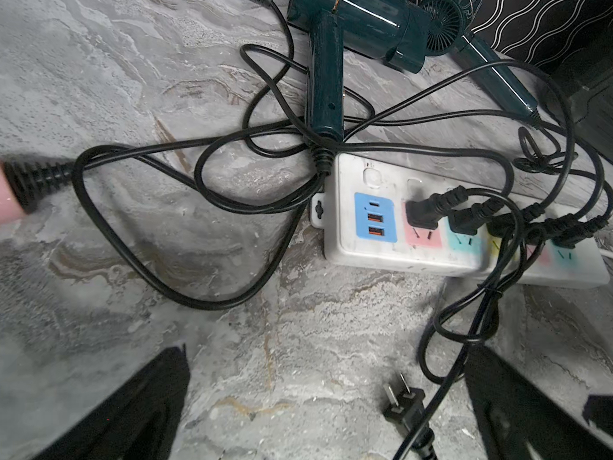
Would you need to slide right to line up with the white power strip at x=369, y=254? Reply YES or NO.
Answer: YES
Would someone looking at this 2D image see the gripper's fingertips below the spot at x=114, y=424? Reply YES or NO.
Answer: NO
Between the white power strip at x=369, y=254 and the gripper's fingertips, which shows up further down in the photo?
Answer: the gripper's fingertips
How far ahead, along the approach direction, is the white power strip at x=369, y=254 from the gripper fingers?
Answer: roughly 0.104 m
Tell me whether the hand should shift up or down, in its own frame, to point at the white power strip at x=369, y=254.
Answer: down
